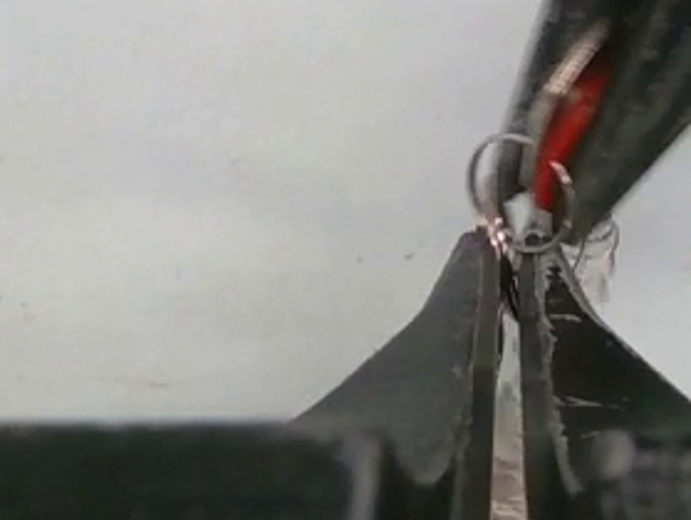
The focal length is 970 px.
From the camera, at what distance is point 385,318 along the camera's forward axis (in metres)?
0.392

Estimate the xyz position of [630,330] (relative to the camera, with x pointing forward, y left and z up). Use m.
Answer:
(0.372, -0.111, -0.028)

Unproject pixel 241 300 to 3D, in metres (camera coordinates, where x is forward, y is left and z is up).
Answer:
(0.407, 0.040, -0.015)

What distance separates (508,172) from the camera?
137 millimetres

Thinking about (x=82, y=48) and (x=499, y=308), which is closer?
(x=499, y=308)

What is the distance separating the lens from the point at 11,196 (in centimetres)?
44.3

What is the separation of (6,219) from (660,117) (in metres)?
0.361

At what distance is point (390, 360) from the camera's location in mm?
100

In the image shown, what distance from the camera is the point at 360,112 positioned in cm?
42.5

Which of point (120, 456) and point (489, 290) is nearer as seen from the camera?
point (120, 456)

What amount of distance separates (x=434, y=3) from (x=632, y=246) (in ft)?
0.482

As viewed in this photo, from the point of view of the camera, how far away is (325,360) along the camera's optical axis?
39.1 centimetres

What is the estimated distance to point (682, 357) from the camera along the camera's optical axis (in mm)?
364

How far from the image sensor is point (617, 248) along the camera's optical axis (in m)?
0.383

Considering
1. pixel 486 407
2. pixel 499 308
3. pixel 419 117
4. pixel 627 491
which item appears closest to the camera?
pixel 627 491

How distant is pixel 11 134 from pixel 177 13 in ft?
0.295

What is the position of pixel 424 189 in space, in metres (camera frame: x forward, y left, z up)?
(0.408, -0.034, 0.030)

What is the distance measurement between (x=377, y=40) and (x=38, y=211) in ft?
0.531

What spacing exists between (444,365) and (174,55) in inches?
15.02

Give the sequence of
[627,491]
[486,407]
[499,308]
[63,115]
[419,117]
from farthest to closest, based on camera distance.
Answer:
[63,115]
[419,117]
[499,308]
[486,407]
[627,491]

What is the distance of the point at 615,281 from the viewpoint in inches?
14.92

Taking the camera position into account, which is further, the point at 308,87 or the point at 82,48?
the point at 82,48

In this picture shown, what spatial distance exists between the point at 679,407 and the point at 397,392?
0.082 ft
